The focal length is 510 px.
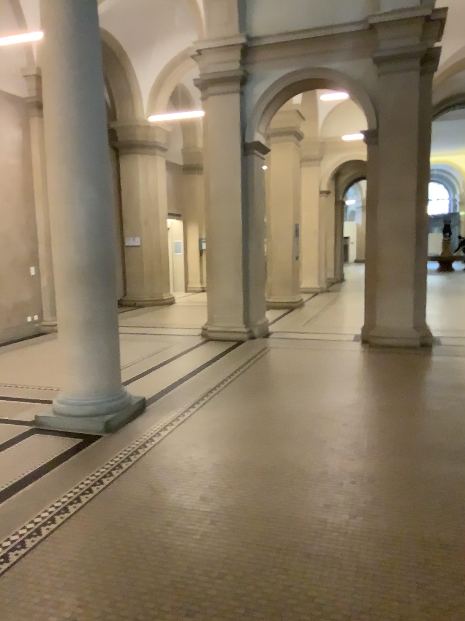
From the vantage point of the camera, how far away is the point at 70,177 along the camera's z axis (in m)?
4.28

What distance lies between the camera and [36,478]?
11.3 feet

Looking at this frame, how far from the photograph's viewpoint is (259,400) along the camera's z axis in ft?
16.3

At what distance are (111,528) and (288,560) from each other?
0.99m

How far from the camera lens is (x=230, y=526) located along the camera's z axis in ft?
9.23

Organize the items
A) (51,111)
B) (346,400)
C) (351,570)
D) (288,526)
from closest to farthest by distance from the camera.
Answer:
(351,570), (288,526), (51,111), (346,400)

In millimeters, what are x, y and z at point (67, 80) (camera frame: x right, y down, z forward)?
(-1357, -1850, 4215)

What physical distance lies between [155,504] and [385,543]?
133 cm

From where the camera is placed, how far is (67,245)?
4.37 meters

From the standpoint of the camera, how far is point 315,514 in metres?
2.92

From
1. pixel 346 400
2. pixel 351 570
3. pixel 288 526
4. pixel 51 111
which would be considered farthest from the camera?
pixel 346 400

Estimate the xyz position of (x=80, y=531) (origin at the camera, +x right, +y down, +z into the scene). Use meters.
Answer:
(-0.83, 1.24, 2.79)

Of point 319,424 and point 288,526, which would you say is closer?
point 288,526

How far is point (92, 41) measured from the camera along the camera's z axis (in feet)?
13.7

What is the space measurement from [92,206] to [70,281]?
0.68 m

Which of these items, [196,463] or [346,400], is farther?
[346,400]

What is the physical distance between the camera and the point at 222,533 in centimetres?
274

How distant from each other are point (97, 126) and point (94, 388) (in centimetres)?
226

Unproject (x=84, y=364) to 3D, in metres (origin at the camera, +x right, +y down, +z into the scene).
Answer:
(-1.29, 0.53, 4.48)

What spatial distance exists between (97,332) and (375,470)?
99.4 inches

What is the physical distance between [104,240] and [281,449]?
2.27 meters

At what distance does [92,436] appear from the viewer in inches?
164
